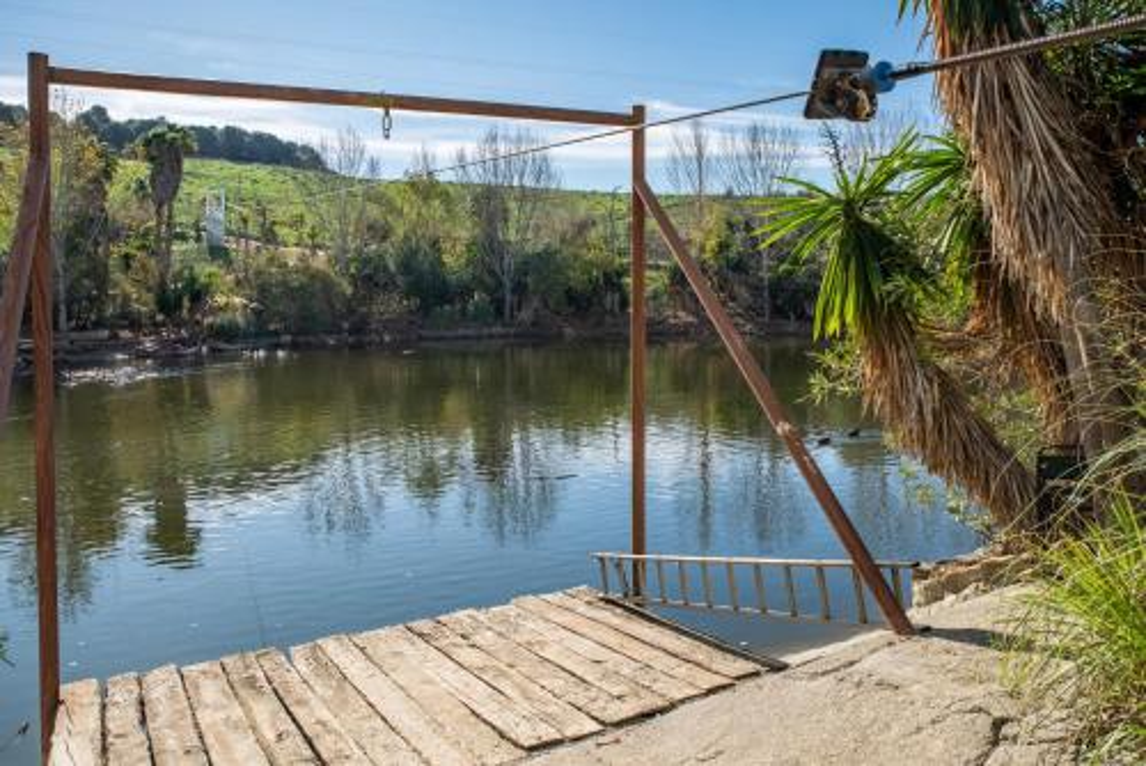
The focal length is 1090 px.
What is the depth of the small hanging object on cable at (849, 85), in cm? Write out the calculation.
Edge pixels: (811, 85), (895, 85)
Physical size ≈ 24.7 cm
Size in pixels = 895 - 811 = 84 px
Depth = focal length · physical size / size in pixels = 1090 · 24.7 / 84 = 320.5 cm
